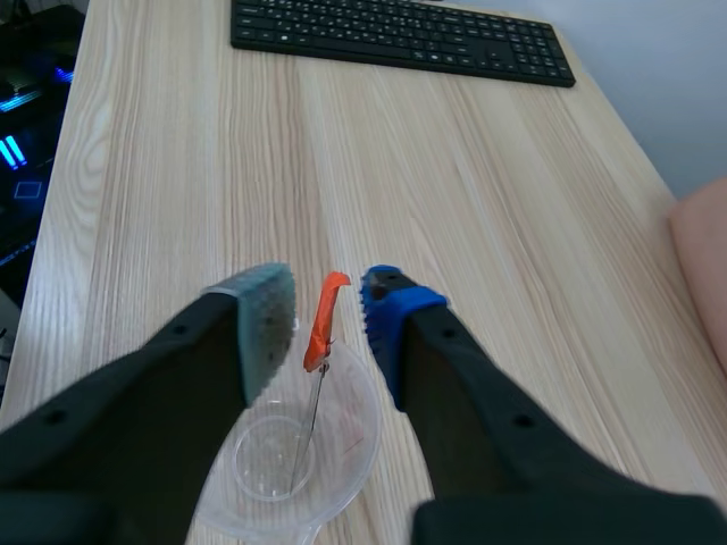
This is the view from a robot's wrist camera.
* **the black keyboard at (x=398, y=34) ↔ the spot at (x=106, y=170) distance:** 0.353 m
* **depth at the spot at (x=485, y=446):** 0.063 m
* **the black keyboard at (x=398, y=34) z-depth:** 0.514 m
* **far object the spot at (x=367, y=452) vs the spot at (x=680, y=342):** The spot at (x=680, y=342)
